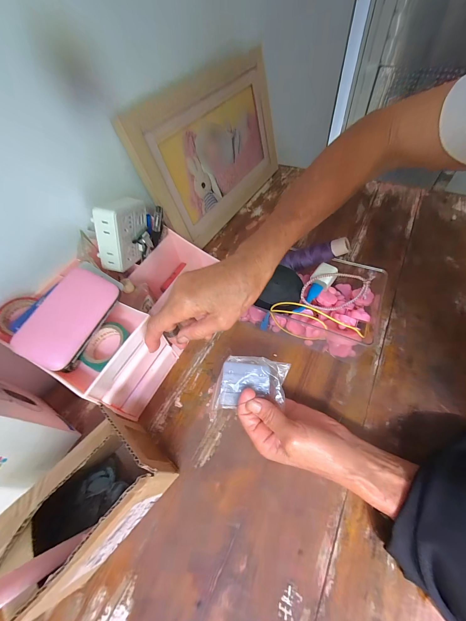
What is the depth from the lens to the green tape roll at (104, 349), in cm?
26.9
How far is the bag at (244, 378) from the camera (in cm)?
28.4
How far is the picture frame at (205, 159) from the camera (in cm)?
47.9
